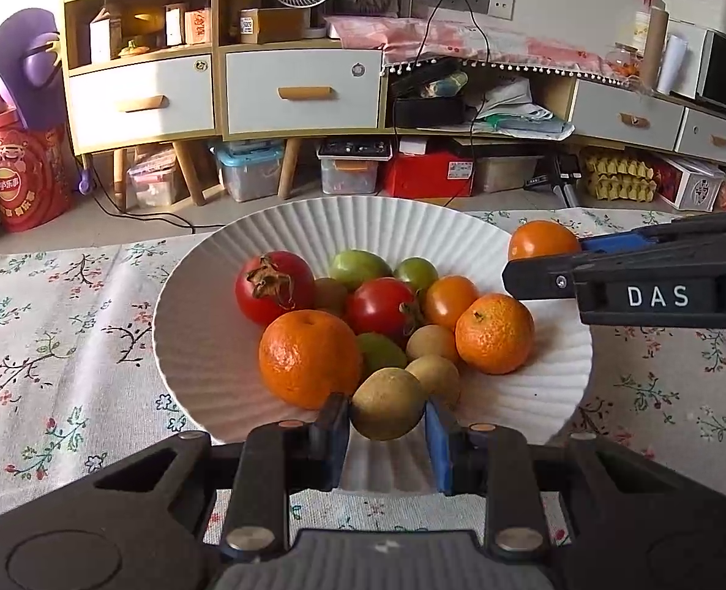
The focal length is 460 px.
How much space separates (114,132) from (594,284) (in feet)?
3.644

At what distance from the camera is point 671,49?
103.0 cm

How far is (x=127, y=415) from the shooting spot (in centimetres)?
19.3

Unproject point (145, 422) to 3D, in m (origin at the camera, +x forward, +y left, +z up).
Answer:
(0.192, 0.103, -0.059)

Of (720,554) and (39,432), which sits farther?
(39,432)

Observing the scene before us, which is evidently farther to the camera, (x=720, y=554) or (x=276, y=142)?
(x=276, y=142)

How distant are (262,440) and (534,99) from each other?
1.363 m

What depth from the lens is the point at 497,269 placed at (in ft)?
0.847

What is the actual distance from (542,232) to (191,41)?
3.571 ft

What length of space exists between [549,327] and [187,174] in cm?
105.4

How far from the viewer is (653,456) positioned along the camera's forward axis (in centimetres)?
18.3

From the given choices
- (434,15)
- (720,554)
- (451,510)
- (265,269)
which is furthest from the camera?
(434,15)

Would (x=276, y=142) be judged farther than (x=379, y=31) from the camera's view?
Yes

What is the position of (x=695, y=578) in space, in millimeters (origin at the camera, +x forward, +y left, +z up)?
(40, -45, -38)

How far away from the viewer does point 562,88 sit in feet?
3.567

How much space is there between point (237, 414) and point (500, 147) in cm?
117.1

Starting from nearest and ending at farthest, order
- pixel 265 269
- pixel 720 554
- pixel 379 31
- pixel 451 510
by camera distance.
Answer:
pixel 720 554 → pixel 451 510 → pixel 265 269 → pixel 379 31

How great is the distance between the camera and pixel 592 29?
119.4 cm

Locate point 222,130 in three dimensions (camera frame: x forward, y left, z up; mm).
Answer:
(991, 333, 384)

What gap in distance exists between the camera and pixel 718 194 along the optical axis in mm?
1337

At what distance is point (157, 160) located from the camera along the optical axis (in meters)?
1.048

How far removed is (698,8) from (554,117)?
748mm

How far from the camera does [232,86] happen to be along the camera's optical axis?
92.9 centimetres
